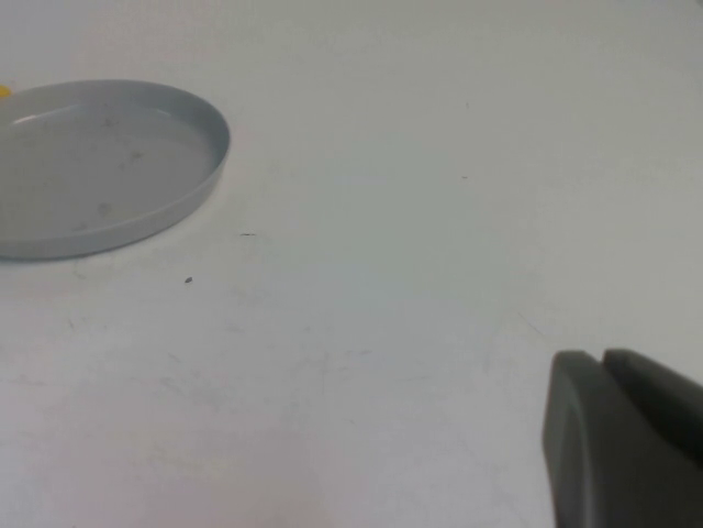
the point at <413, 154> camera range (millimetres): 463
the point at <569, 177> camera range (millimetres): 451
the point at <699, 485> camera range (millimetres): 75
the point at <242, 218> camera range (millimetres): 396
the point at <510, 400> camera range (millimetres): 305
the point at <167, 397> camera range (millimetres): 295
